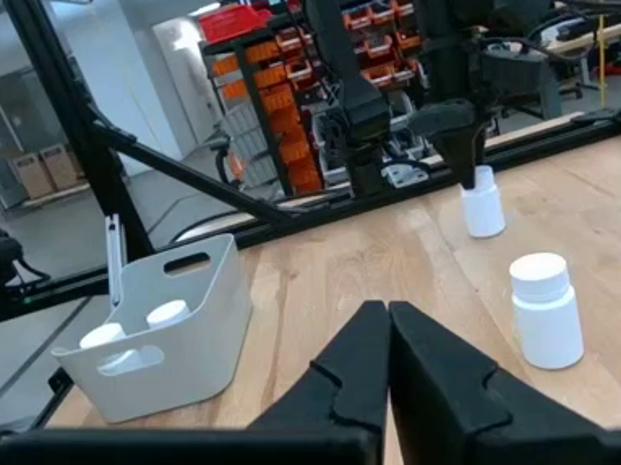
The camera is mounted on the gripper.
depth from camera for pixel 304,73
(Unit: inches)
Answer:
110.9
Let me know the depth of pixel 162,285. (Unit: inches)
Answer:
23.9
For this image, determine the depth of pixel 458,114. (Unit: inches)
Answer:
19.6
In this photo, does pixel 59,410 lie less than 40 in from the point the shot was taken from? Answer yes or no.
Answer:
Yes.
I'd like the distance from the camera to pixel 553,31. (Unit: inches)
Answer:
98.0
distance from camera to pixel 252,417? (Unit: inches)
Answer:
16.5
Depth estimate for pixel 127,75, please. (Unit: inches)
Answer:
214.1
